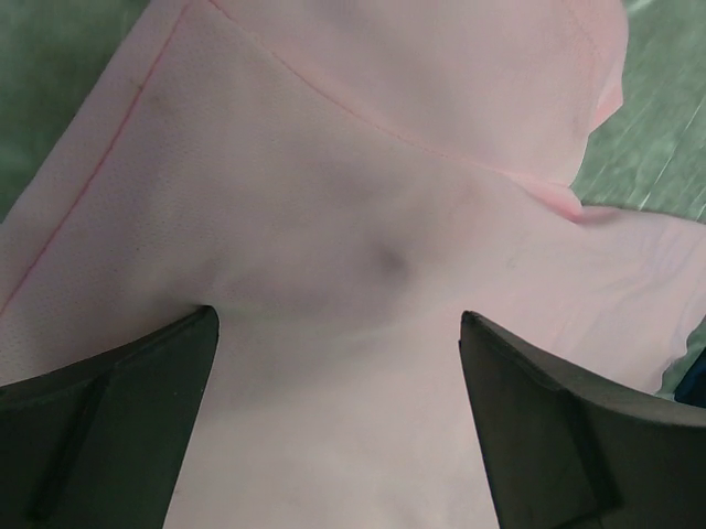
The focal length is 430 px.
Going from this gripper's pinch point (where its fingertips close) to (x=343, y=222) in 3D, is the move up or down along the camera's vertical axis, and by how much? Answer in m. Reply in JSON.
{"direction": "up", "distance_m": 0.035}

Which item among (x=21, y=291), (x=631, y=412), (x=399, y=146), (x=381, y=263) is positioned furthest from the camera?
(x=381, y=263)

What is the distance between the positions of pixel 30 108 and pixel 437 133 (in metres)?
0.13

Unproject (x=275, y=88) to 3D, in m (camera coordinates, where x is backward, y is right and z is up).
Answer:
(-0.128, -0.023, 0.053)

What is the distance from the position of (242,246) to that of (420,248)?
0.08 meters

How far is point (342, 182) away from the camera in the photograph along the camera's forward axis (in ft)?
0.50

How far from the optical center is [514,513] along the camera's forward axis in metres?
0.10

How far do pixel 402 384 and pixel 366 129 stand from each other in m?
0.14

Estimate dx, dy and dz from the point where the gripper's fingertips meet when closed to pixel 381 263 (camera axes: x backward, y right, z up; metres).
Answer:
(-0.030, 0.018, 0.019)

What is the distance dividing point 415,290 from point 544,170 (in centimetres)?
8.8

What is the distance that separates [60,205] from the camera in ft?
0.37

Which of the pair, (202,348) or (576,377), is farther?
(202,348)

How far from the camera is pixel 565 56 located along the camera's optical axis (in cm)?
18.3

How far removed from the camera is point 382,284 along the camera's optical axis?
0.606ft

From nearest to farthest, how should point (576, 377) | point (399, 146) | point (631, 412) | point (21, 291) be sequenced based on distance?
point (631, 412) < point (576, 377) < point (21, 291) < point (399, 146)

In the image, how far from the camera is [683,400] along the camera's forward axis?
535 millimetres

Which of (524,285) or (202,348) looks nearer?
(202,348)

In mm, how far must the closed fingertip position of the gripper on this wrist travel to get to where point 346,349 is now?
48

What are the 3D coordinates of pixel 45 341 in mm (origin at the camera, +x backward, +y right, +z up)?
(-126, -90, -22)

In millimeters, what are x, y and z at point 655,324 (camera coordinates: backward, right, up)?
(-388, 277, -52)

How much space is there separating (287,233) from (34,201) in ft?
0.24

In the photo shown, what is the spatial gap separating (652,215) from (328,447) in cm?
25.9

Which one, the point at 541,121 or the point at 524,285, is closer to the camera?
the point at 541,121

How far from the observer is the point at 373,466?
0.810 ft

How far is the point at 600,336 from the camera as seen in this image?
1.108 feet

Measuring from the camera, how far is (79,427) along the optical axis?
0.08 m

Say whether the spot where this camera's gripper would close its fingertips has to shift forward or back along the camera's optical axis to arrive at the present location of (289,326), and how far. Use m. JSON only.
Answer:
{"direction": "forward", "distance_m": 0.021}
